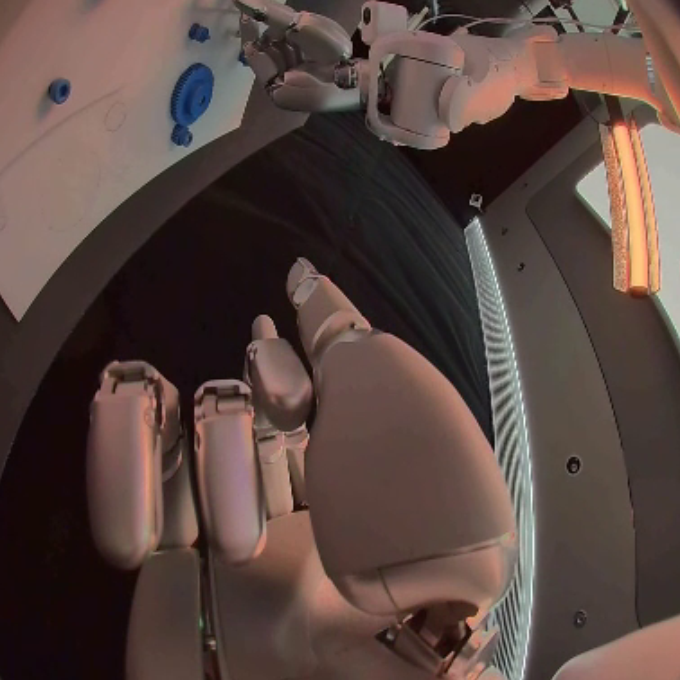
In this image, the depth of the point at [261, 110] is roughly 15.7 inches.
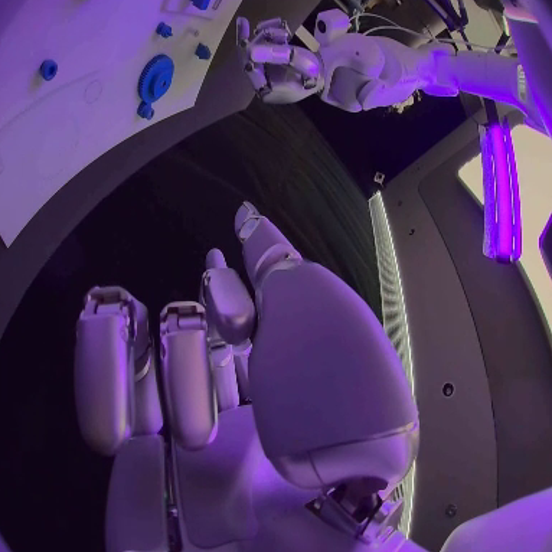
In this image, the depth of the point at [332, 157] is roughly 87.8 inches.
